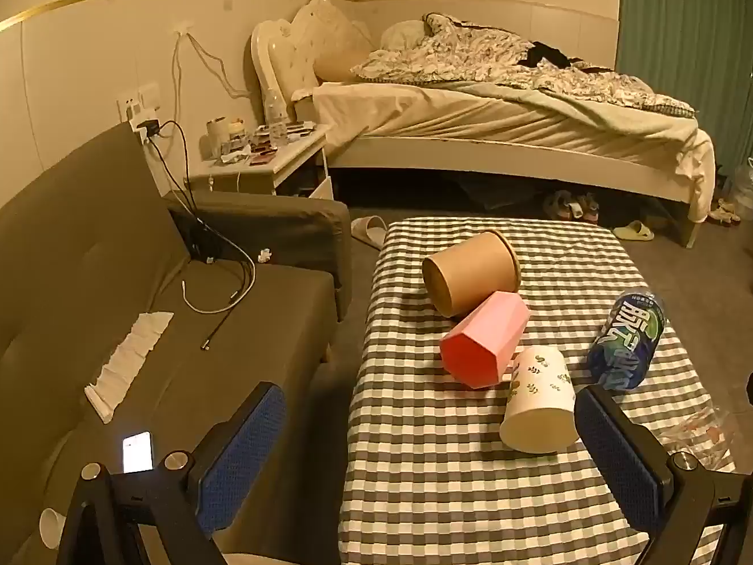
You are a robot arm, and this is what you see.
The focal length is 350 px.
width (the pink faceted cup at pixel (483,337)) (metres)	0.059
longest side of the pink faceted cup at pixel (483,337) (metres)	0.105
more remote of the pink faceted cup at pixel (483,337) and the table at pixel (443,524)	pink faceted cup
the cut-off blue bottle at pixel (628,340)/the brown paper tub at pixel (471,269) farther from lens	brown paper tub
the cut-off blue bottle at pixel (628,340) distance from the pink faceted cup at pixel (483,337) (metres)	0.143
